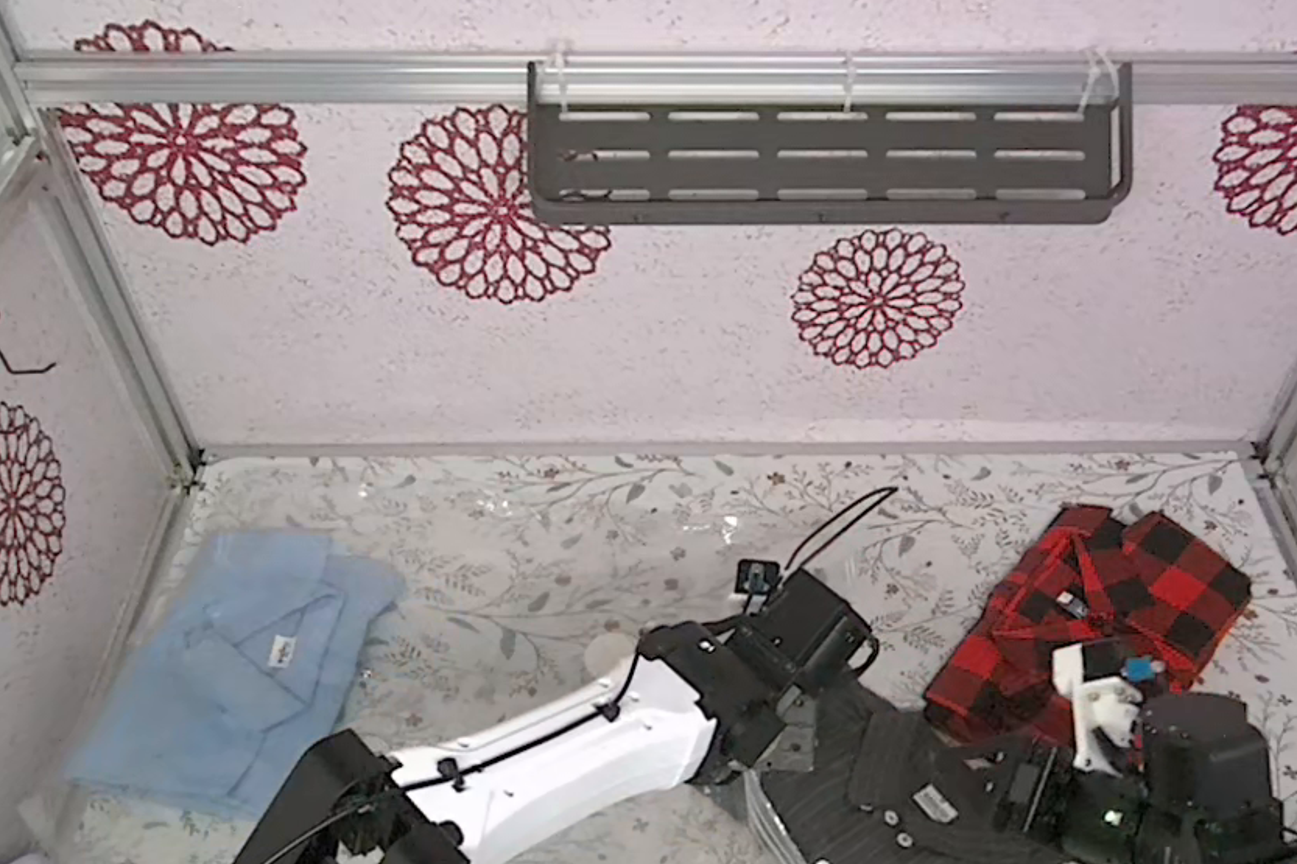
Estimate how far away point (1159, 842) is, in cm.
68.3
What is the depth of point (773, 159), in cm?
94.8
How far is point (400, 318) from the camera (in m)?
1.151
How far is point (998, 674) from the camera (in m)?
1.041
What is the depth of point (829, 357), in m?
1.204
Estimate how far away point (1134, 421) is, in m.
1.269
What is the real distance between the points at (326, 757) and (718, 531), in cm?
67.3
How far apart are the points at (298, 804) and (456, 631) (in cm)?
58.6
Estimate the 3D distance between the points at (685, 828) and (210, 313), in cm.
67.7
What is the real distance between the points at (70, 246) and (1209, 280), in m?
1.067
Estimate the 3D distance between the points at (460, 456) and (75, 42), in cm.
49.8
